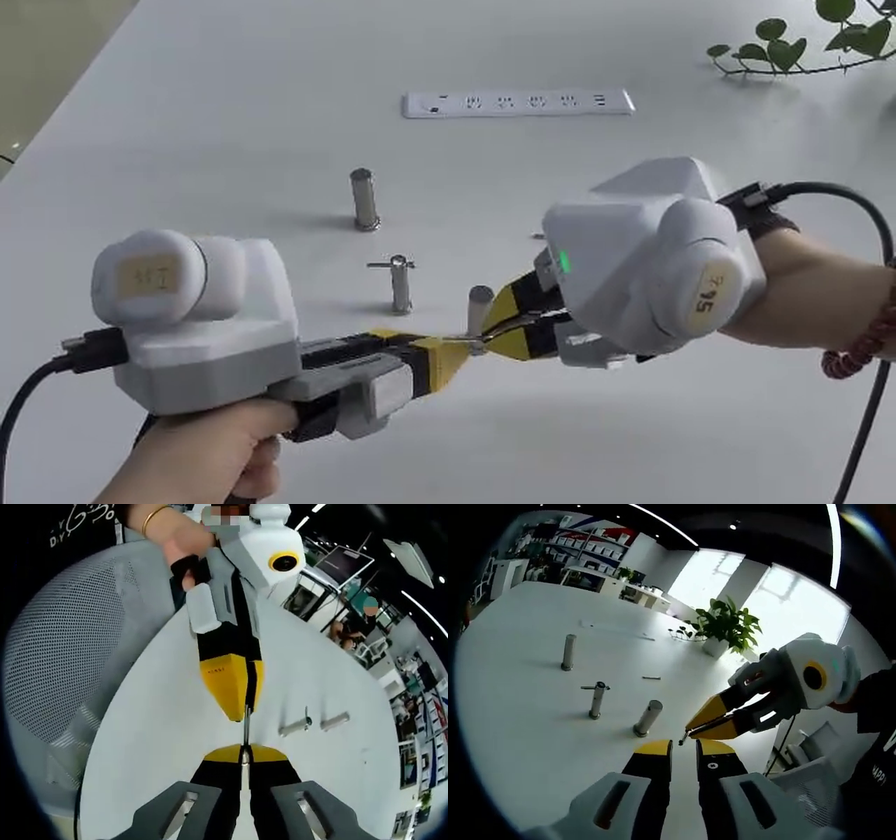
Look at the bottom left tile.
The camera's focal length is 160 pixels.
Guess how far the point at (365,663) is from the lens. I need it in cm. approximately 235 centimeters
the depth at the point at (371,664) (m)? approximately 2.22 meters
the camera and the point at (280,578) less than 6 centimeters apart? no
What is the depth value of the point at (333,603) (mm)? approximately 1465 millimeters
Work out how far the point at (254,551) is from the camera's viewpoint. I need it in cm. approximately 9 centimeters
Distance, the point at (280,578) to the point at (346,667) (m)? approximately 0.52 meters
